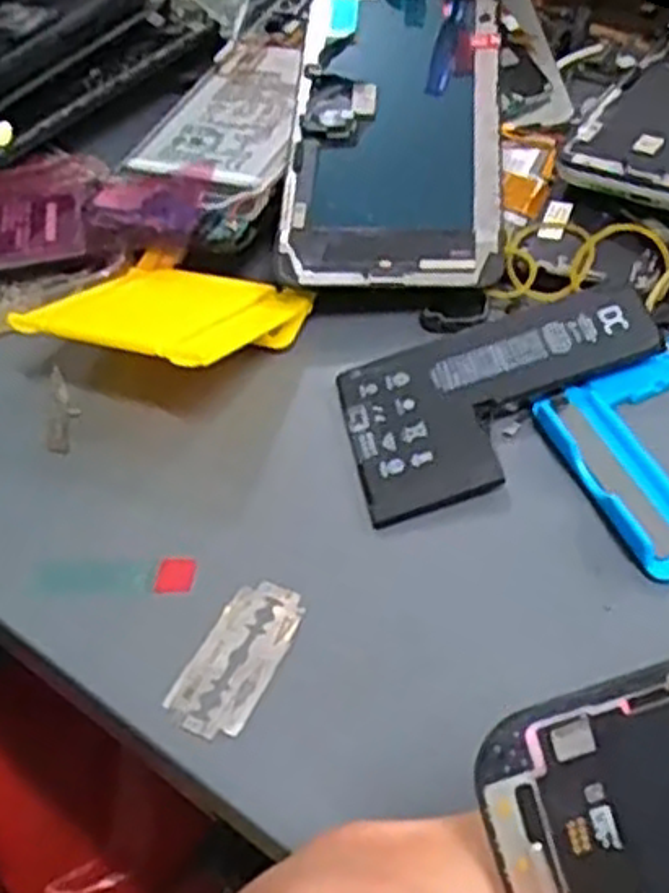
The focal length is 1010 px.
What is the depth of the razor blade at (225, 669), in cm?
25.3
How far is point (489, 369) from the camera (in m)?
0.294
